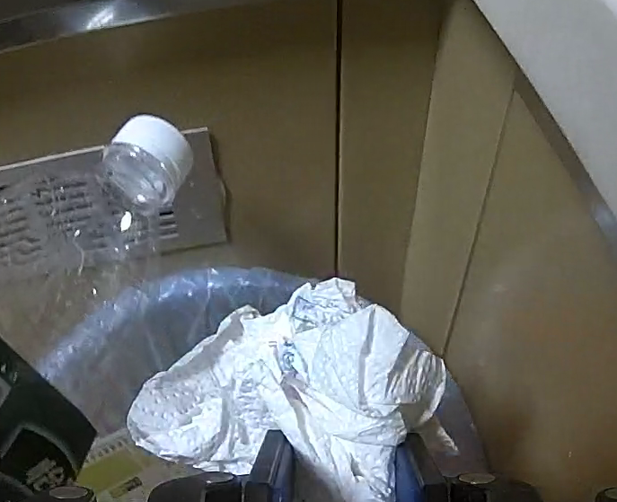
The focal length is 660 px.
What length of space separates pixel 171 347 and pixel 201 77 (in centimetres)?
16.8

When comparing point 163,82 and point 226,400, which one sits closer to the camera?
point 226,400

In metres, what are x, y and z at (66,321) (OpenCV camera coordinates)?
(-0.145, 0.041, 0.385)

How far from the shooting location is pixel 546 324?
0.220 m

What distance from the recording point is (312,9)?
262mm

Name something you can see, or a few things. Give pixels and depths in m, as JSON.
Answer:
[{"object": "crumpled white paper towel", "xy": [317, 385], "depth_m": 0.135}]

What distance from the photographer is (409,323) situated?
1.371 feet

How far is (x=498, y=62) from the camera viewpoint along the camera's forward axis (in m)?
0.227

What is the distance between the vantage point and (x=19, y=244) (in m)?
0.330

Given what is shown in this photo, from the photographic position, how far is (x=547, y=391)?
22.7 cm

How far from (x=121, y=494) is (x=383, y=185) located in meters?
0.206

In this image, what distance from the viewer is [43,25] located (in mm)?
239

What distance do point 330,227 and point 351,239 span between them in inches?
0.67

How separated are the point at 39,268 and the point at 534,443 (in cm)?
26.4

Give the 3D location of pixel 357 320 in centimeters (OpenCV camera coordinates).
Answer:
(1.0, 1.4, 13.9)

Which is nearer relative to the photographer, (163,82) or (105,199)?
(163,82)

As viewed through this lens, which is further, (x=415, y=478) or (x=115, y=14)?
(x=115, y=14)

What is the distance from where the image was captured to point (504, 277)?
0.834 ft
